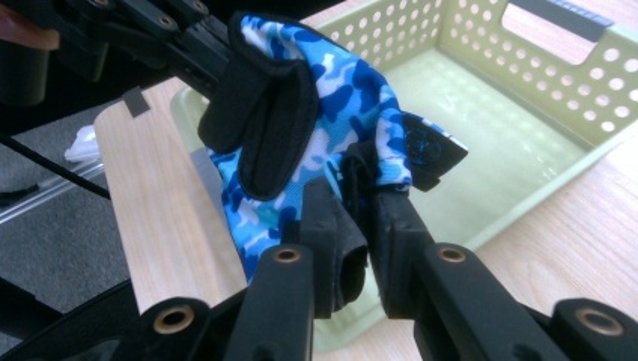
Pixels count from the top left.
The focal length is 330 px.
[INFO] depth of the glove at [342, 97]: 114 millimetres.
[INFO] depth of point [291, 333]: 48 millimetres.
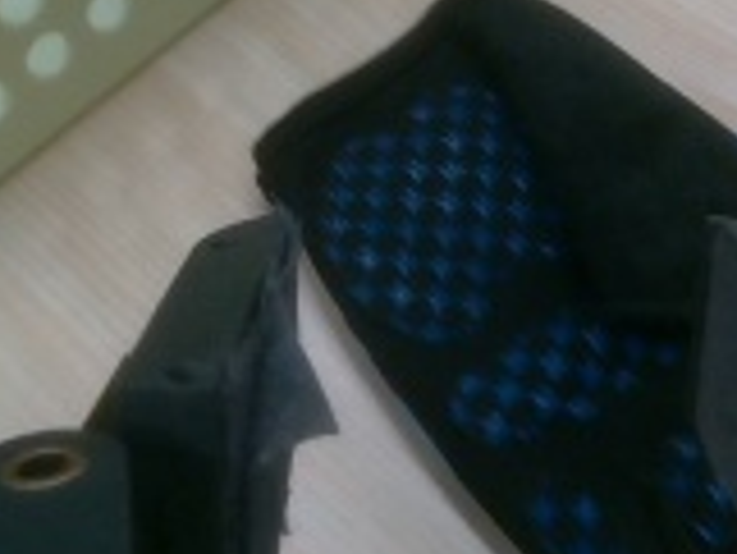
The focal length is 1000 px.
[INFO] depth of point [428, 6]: 217 millimetres.
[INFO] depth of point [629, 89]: 193 millimetres.
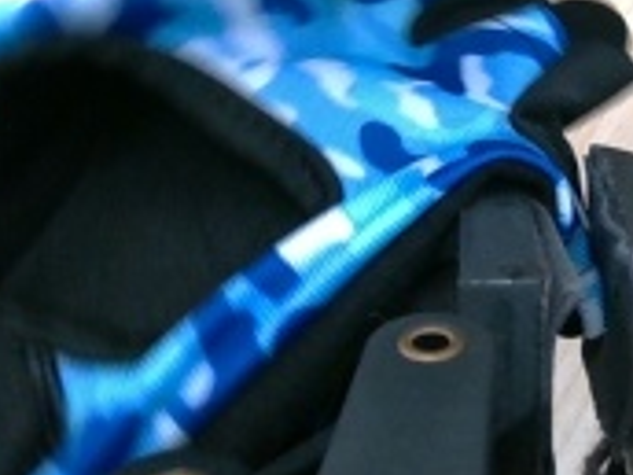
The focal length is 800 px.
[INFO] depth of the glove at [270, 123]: 95 millimetres.
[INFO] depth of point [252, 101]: 97 millimetres.
